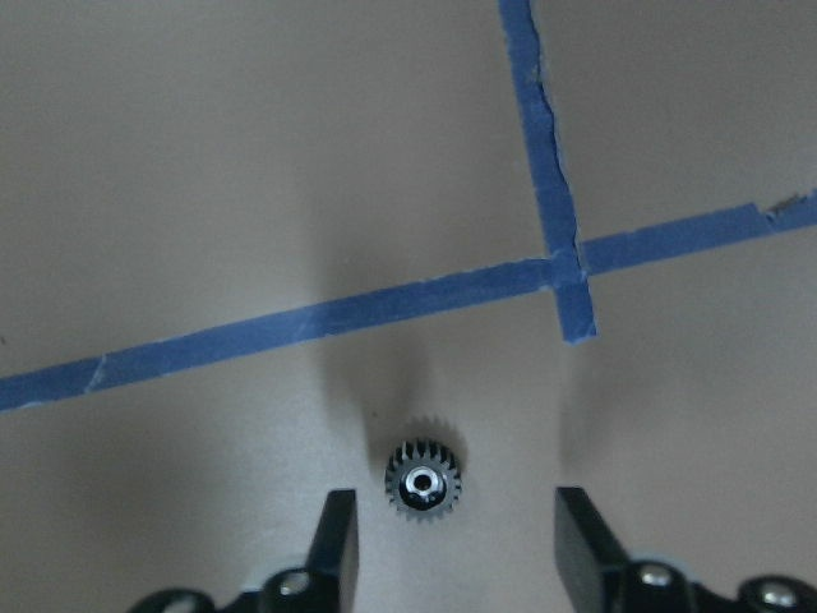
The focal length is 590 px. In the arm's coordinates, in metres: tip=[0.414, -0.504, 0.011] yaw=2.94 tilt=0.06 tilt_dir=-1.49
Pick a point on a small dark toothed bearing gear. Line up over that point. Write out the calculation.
Small dark toothed bearing gear: pixel (424, 484)
Spot straight below the gripper: (452, 501)
Offset right in the picture ≈ -0.008 m
Offset up in the picture ≈ 0.004 m
Picture right, in the arm's axes = (cos(yaw), sin(yaw)) = (cos(2.94), sin(2.94)) = (-0.980, 0.200)
Picture up, in the arm's axes = (-sin(yaw), cos(yaw)) = (-0.200, -0.980)
Move = offset right × picture right + offset up × picture up = -0.008 × (-0.980, 0.200) + 0.004 × (-0.200, -0.980) = (0.007, -0.006) m
Goal = tip + move = (0.414, -0.504) + (0.007, -0.006) = (0.421, -0.510) m
Distance to move = √(0.007² + (-0.006)²) = 0.009 m
Lined up to begin with (within 0.02 m)? 0.009 < 0.02, so yes
